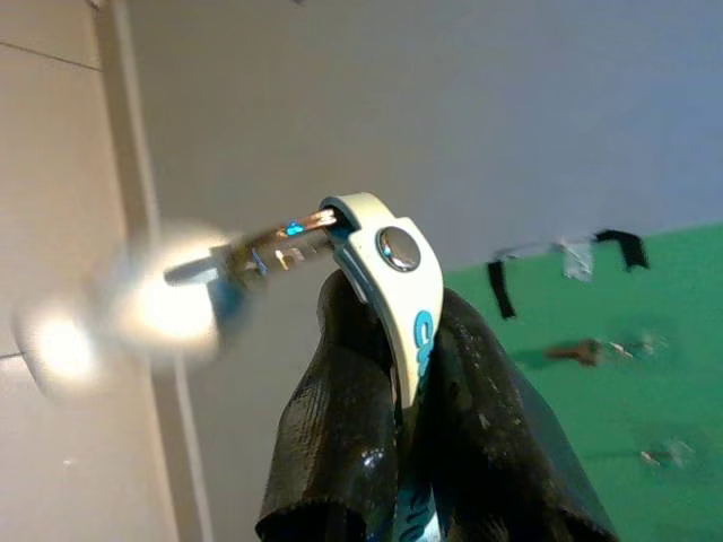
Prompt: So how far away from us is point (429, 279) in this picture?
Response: About 7.4 centimeters

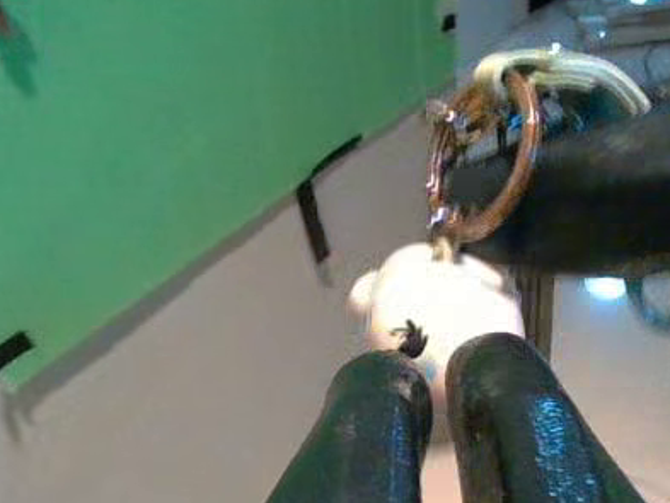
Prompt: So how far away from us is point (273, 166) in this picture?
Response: About 62.4 centimeters

